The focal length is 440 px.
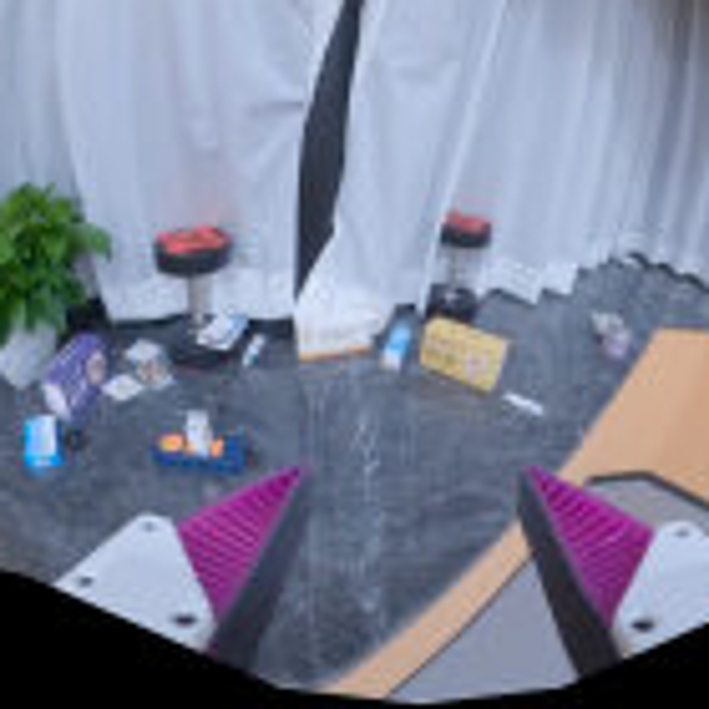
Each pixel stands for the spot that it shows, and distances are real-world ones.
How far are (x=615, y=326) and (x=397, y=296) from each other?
63.6 cm

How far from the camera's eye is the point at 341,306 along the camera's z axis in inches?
39.90

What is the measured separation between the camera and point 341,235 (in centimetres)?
92.7

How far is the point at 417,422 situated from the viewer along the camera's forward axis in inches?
32.92

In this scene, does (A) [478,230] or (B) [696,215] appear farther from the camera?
(B) [696,215]

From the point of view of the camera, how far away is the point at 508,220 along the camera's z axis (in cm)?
115.5

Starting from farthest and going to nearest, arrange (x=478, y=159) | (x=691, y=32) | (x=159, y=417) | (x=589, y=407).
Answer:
(x=691, y=32)
(x=478, y=159)
(x=589, y=407)
(x=159, y=417)

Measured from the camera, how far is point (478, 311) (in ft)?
4.03

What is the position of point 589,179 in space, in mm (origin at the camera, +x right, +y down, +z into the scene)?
(689, -510, 1104)

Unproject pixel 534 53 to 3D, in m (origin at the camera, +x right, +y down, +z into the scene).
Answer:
(0.415, -0.725, 0.824)

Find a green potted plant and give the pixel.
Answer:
(12,260)

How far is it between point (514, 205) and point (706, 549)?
3.956 feet

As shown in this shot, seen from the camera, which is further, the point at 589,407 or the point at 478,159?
the point at 478,159

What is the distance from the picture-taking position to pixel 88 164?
67.5cm

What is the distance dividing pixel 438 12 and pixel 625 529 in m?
0.86

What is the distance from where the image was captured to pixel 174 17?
0.55 m

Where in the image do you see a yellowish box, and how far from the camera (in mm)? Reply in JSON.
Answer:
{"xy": [463, 357], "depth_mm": 923}

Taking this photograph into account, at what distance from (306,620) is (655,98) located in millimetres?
2105

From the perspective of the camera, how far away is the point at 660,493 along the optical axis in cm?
166.5
